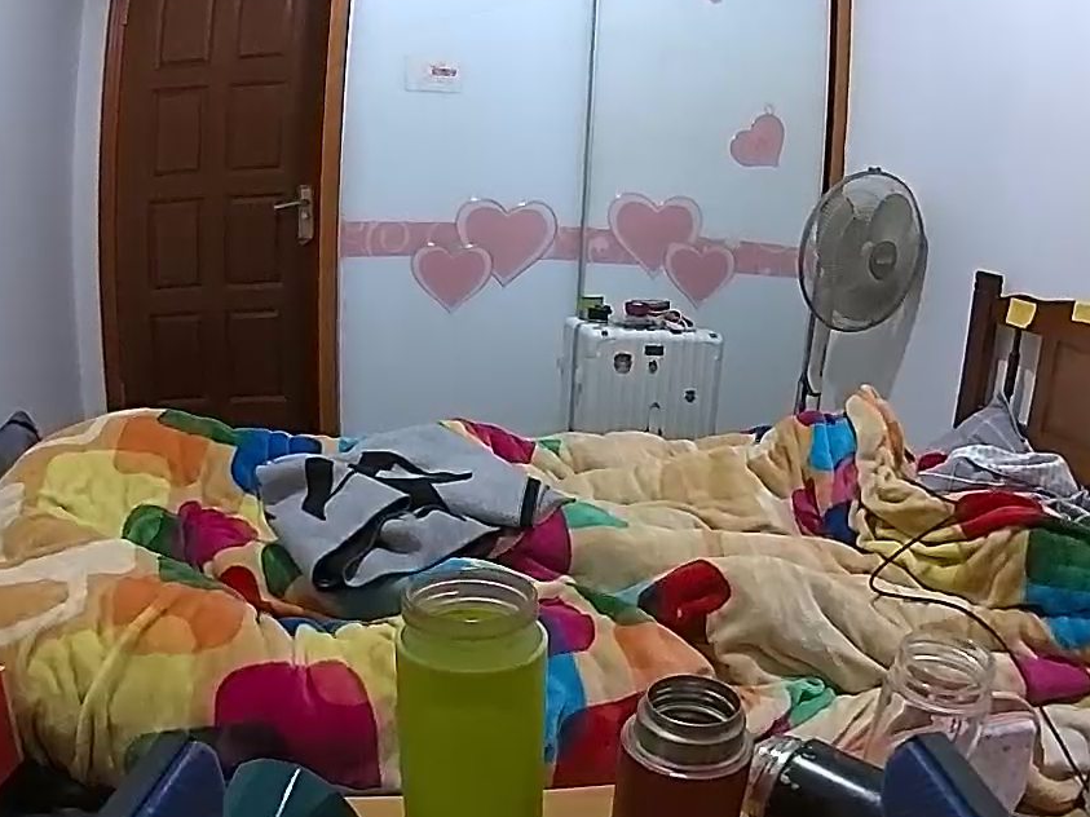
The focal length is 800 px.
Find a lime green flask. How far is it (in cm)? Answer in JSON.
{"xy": [471, 656], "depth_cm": 29.6}
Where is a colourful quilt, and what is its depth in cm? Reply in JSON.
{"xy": [133, 591], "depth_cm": 63.9}
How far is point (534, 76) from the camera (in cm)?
202.8
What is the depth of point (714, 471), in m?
1.22
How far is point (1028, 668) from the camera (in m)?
0.79
